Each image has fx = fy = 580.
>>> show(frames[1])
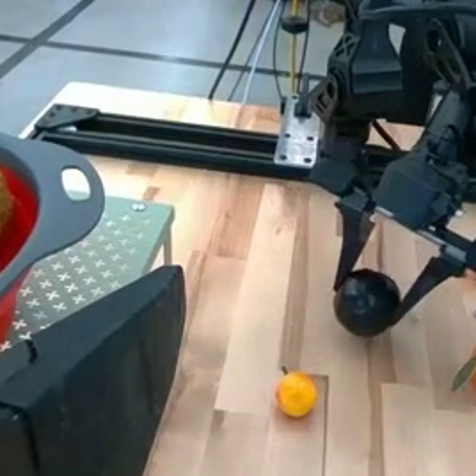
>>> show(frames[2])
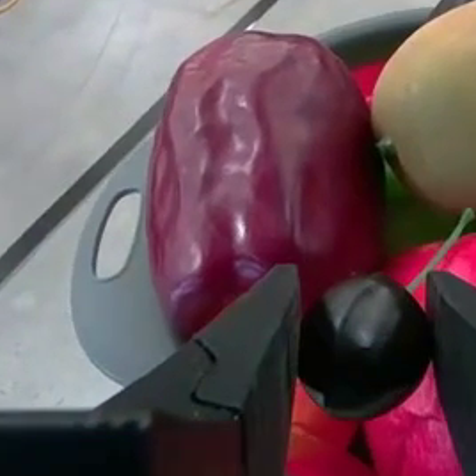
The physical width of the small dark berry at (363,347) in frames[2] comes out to 24mm.
